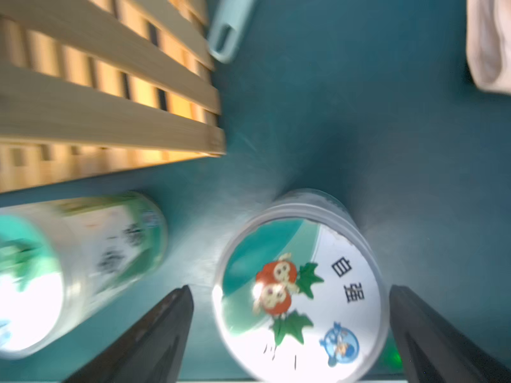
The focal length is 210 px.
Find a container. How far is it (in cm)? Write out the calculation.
Pixel: (299, 298)
Opposite edges: (214, 287), (383, 285)
Size in the image = √((383 - 214)² + (287 - 285)²) = 169 px
Actual size ≈ 7.5 cm
Distance = focal length · actual size / size in the image = 210 · 7.5 / 169 = 9.3 cm
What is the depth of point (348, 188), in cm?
18.1
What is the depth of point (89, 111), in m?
0.082
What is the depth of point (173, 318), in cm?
8.7
